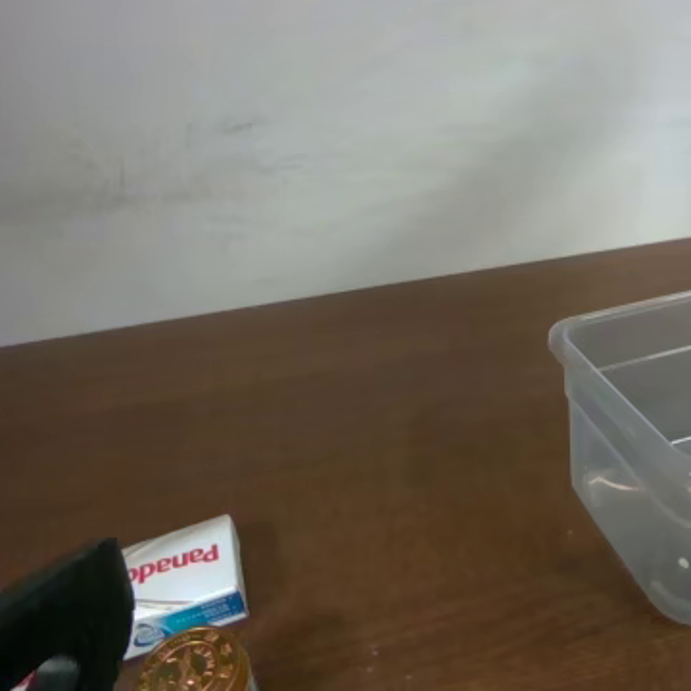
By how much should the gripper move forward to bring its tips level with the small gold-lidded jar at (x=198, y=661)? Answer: 7.8 centimeters
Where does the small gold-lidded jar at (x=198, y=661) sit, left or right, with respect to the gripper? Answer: left
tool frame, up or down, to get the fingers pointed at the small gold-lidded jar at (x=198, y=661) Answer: down
